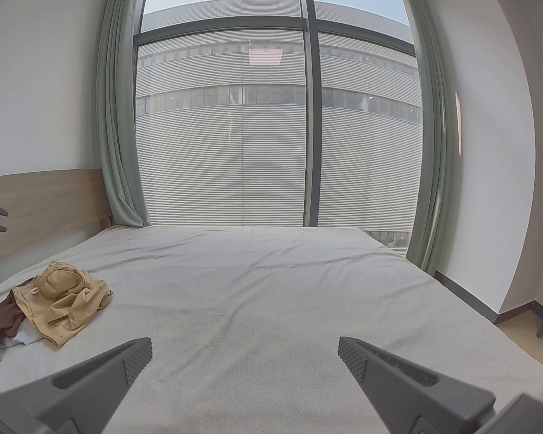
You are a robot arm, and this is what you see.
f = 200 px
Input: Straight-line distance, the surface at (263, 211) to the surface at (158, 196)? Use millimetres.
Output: 866 millimetres
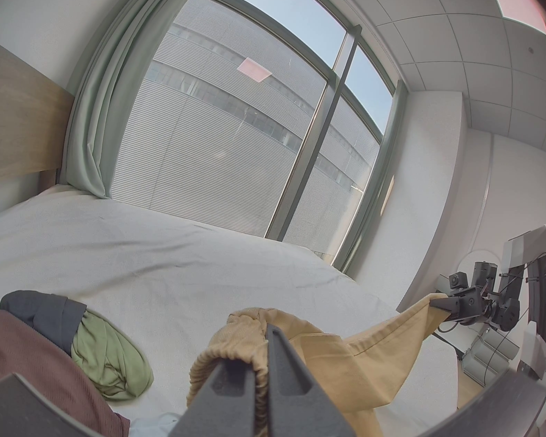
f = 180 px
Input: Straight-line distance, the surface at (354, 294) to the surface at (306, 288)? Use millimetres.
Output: 395 millimetres
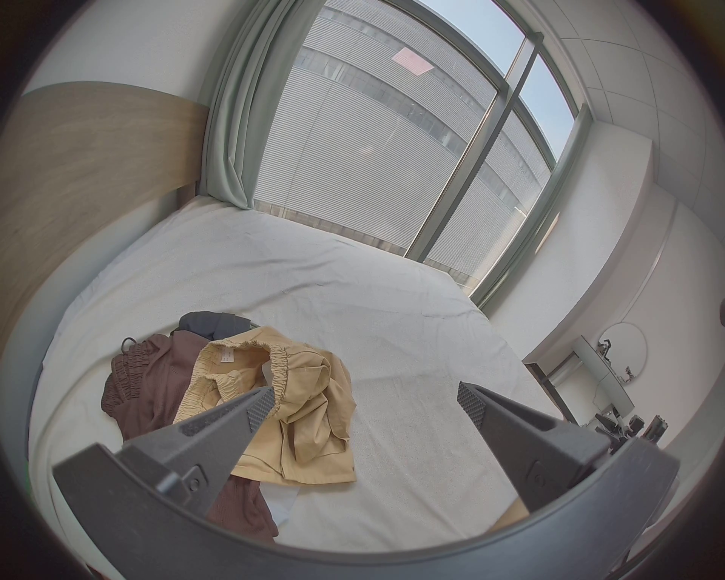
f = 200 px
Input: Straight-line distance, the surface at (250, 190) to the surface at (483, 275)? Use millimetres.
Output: 2223 millimetres
